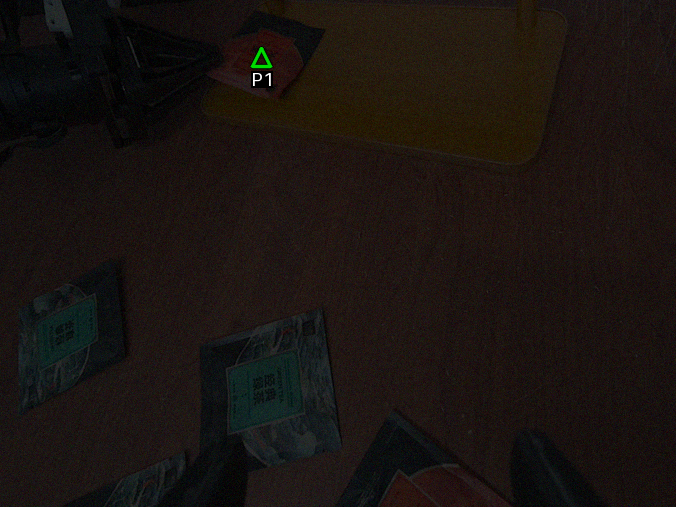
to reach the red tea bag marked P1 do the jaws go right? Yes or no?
no

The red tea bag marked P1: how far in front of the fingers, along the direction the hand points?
Projected onto the approach axis, the distance from the fingertips to the red tea bag marked P1 comes to 33.6 cm.

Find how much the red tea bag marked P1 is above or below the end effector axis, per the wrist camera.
On the wrist cam picture, the red tea bag marked P1 is away from where the fingers aim, vertically, by 3.1 cm up.

